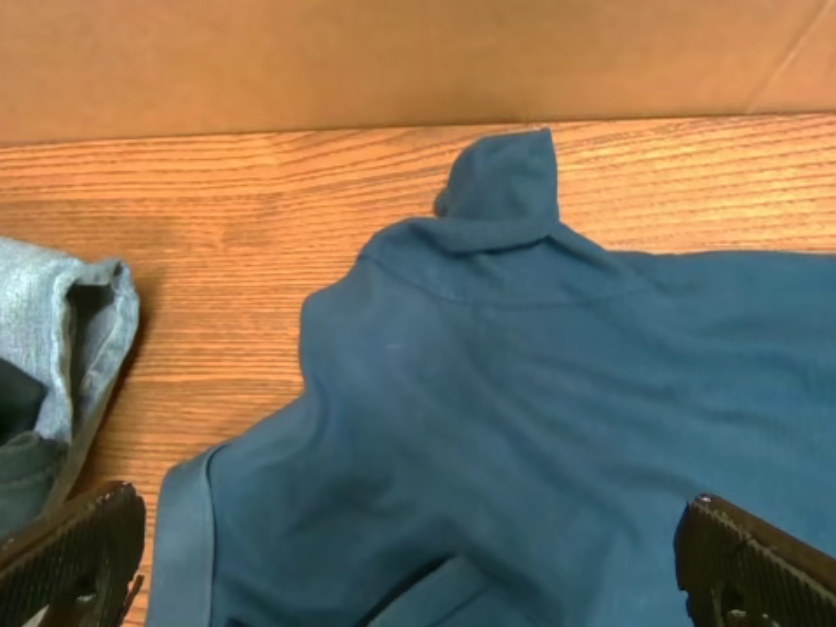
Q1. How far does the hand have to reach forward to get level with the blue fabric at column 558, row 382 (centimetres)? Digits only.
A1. 18.3

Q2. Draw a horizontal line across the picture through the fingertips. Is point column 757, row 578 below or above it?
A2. below

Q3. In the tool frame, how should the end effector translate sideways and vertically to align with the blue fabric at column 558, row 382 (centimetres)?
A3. 7.6 to the right, then 9.2 down

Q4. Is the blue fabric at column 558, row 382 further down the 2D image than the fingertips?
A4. no

